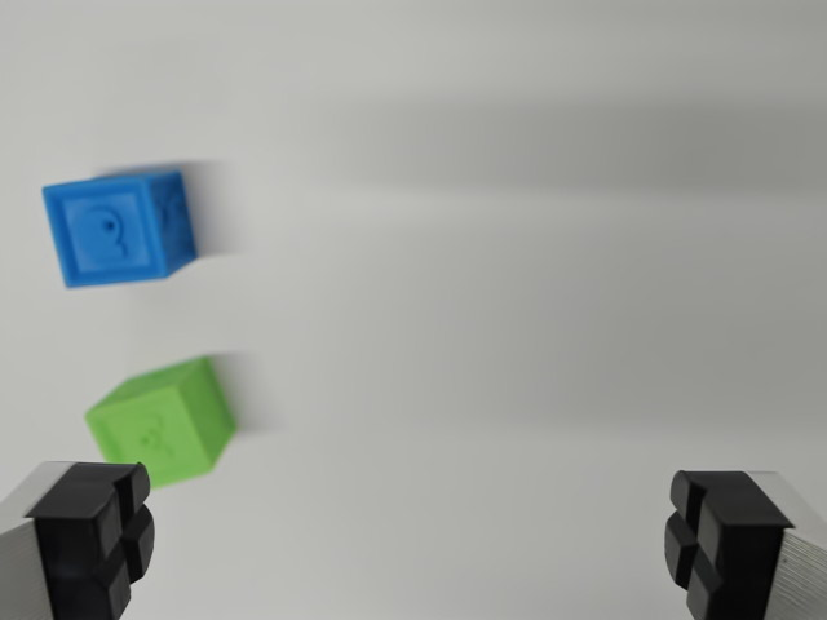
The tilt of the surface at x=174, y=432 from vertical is 88°.
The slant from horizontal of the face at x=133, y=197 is 5°.
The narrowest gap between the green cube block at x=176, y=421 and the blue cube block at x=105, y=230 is 6 cm.
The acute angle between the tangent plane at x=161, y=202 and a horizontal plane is 90°.
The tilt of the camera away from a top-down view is 15°.
